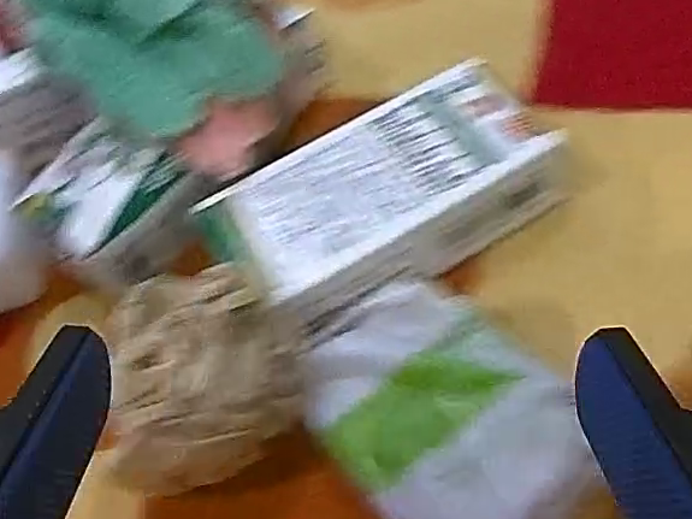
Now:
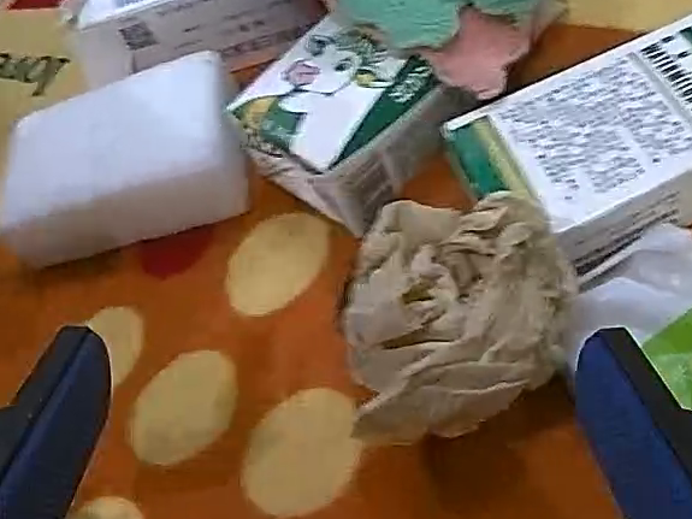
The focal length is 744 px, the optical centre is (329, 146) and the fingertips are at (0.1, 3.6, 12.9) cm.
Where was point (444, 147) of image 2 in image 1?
[196, 225]
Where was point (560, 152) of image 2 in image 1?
[295, 222]
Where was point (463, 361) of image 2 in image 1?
[186, 416]
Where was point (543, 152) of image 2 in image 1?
[280, 223]
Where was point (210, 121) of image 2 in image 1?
[1, 216]
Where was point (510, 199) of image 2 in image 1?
[234, 269]
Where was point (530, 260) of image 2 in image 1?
[250, 323]
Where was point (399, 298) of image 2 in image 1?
[133, 365]
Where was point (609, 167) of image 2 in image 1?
[338, 232]
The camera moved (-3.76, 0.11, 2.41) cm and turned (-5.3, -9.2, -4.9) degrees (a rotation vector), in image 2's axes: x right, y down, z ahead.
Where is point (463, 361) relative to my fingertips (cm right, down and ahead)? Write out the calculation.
In image 1: (186, 416)
Lens distortion: too large to triangulate
Depth by eye ~ 14.4 cm
Right of the camera ~ 2.7 cm
Down from the camera ~ 4.3 cm
From the fingertips = (right, down, depth) - fingertips = (2.7, 4.3, 14.4) - (0.1, 3.6, 12.9) = (2.6, 0.7, 1.5) cm
Between the fingers? maybe
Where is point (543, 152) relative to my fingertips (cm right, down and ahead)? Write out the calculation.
In image 1: (280, 223)
Lens distortion: small
Without the rotation = (280, 223) rotated by (5.3, 9.2, 4.9) degrees = (396, 155)
Parallax in x = 396 - 543 = -147 px
Pixels from centre = 396 - 329 = 67 px
Depth = (focal length * move right - pixels from centre * move ahead) / parallax = (744 * (-3.76) - 67 * 2.41) / (-147) = (-2797.44 - 161.47) / (-147) = -2958.91 / (-147) = 20.1 cm
Right of the camera = (x - centre x) * depth / focal length = (543 - 329) * 20.1 / 744 = 5.8 cm
Down from the camera = (y - centre y) * depth / focal length = (152 - 146) * 20.1 / 744 = 0.2 cm
From the fingertips = (right, down, depth) - fingertips = (5.8, 0.2, 20.1) - (0.1, 3.6, 12.9) = (5.7, -3.4, 7.2) cm
Between the fingers? no
